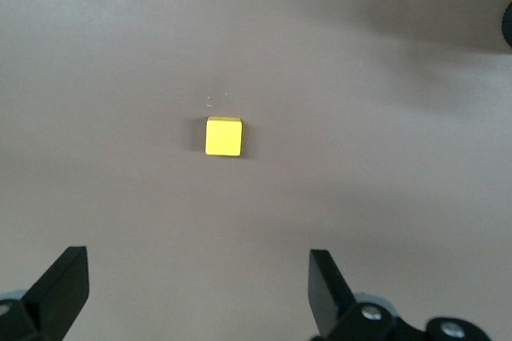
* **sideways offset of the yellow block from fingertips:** 0.9 cm to the right.
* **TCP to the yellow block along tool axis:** 37.3 cm.
